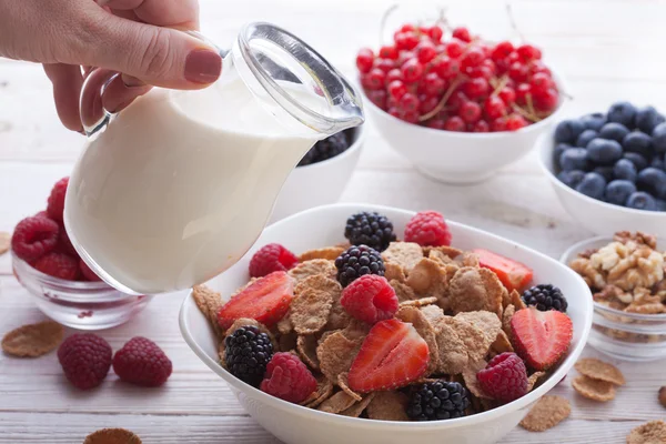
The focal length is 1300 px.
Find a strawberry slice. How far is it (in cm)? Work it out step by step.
Location: (389, 357)
Edges: (351, 387), (419, 335)
Size in pixels = sqrt((419 - 351)^2 + (387 - 335)^2) = 86 px
True size: about 3.2 cm
Distance = focal length * true size / size in pixels = 1300 * 3.2 / 86 = 48.4 cm
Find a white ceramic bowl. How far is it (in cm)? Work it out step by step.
Location: (458, 144)
Edges: (390, 144), (534, 144)
Size in pixels = 534 - 390 = 144 px
True size: about 7.2 cm
Distance = focal length * true size / size in pixels = 1300 * 7.2 / 144 = 65.0 cm
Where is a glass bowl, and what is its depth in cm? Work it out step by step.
Location: (78, 299)
Edges: (14, 275), (133, 315)
Size in pixels = sqrt((133 - 14)^2 + (315 - 275)^2) = 126 px
True size: about 5.4 cm
Distance = focal length * true size / size in pixels = 1300 * 5.4 / 126 = 55.7 cm
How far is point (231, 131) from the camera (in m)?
0.44
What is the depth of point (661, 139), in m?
0.63
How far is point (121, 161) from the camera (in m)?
0.45
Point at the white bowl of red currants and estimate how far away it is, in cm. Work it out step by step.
Location: (458, 100)
Edges: (361, 82), (556, 118)
Size in pixels = sqrt((556 - 361)^2 + (118 - 82)^2) = 198 px
True size: about 10.0 cm
Distance = focal length * true size / size in pixels = 1300 * 10.0 / 198 = 65.7 cm
